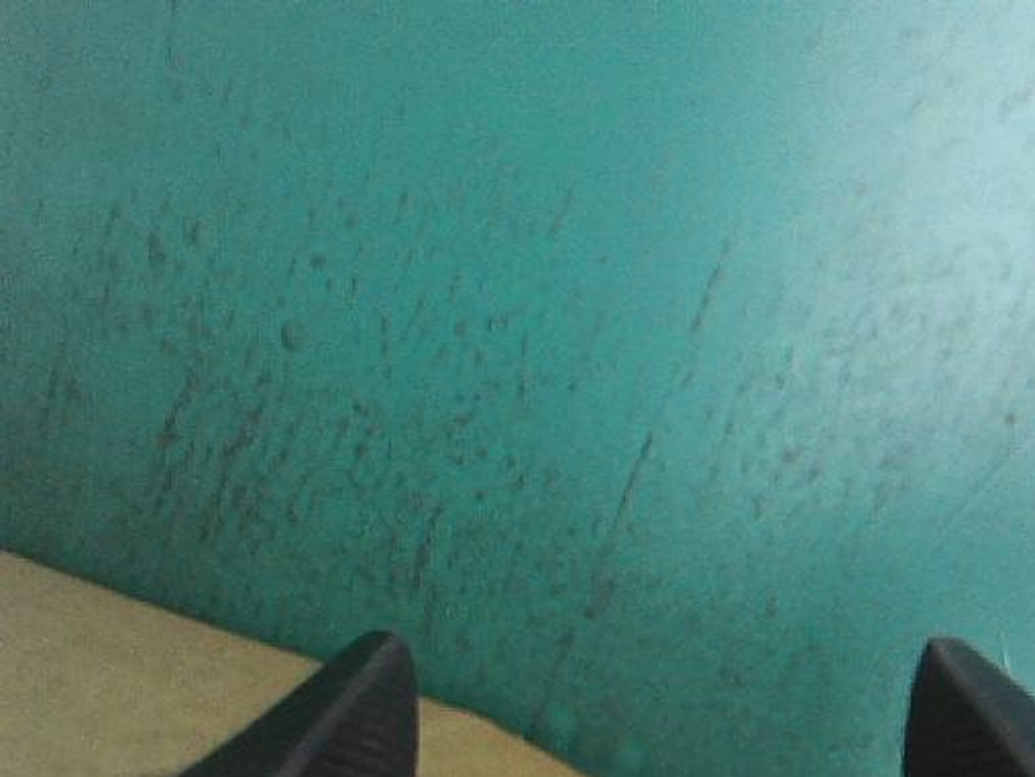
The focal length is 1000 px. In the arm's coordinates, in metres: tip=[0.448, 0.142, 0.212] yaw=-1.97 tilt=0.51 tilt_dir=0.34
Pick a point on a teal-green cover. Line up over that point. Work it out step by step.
Teal-green cover: pixel (667, 357)
Where the gripper would land: (843, 583)
Gap right in the picture ≈ -0.046 m
Gap up in the picture ≈ 0.054 m
Picture right, in the arm's axes = (cos(yaw), sin(yaw)) = (cos(-1.97), sin(-1.97)) = (-0.389, -0.921)
Picture up, in the arm's axes = (-sin(yaw), cos(yaw)) = (0.921, -0.389)
Move = gap right × picture right + gap up × picture up = -0.046 × (-0.389, -0.921) + 0.054 × (0.921, -0.389) = (0.068, 0.021) m
Goal = tip + move = (0.448, 0.142) + (0.068, 0.021) = (0.516, 0.163) m
Length of the move = √(0.068² + 0.021²) = 0.071 m
Lined up before moving (within 0.02 m)? 0.071 ≥ 0.02, so no
